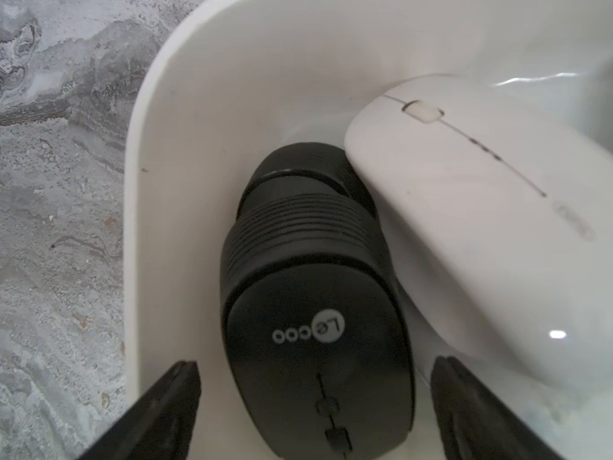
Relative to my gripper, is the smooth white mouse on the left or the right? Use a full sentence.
With the gripper as reference, the smooth white mouse sits to the right.
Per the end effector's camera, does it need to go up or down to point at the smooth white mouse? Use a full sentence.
For pointing at the smooth white mouse, the required shift in the wrist image is up.
